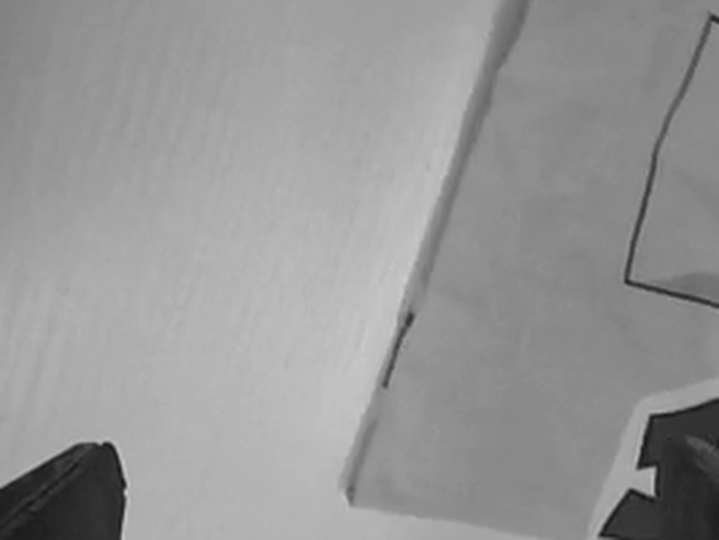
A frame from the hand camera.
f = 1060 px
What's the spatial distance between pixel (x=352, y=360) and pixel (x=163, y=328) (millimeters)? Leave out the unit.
62

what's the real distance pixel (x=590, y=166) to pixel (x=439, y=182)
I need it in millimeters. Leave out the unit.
51

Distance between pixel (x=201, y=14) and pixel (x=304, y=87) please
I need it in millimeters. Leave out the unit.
36

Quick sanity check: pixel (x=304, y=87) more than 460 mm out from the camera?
no

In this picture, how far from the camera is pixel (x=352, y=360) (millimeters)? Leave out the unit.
346

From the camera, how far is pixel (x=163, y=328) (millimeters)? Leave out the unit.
326

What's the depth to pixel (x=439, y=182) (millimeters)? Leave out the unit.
333

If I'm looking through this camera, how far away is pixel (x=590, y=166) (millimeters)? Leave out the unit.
342

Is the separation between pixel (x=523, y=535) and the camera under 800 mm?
yes

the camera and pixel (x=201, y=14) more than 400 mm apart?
no

